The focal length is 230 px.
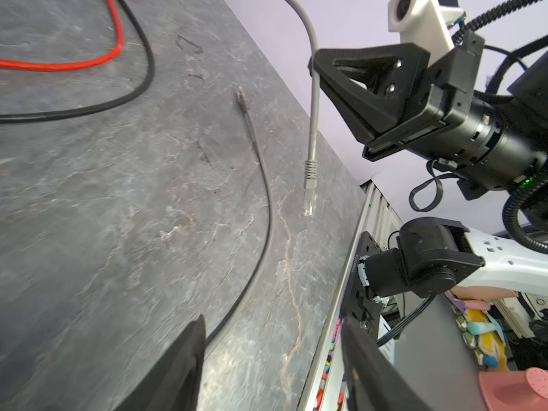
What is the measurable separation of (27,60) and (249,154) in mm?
235

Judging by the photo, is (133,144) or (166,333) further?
(133,144)

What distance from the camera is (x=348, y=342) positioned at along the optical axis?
0.09 metres

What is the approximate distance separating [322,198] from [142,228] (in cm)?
30.5

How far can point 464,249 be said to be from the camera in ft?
1.01

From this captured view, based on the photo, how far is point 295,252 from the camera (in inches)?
12.38

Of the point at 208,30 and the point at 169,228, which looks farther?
the point at 208,30

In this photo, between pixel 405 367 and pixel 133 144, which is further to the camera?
pixel 405 367

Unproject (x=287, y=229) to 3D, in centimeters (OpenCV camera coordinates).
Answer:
(1.8, 3.0, 32.3)

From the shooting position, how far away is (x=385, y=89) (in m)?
0.19

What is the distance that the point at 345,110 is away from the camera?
0.20 m

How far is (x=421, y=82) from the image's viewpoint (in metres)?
0.17

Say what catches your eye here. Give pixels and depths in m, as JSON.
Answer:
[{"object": "counter", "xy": [77, 213], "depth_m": 0.172}]

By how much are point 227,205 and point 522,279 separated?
37.5 centimetres

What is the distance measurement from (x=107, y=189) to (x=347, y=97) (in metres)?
0.21

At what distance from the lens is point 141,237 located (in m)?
0.19

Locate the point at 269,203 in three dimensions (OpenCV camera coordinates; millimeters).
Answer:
(-6, -3, 322)

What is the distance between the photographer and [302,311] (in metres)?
0.28
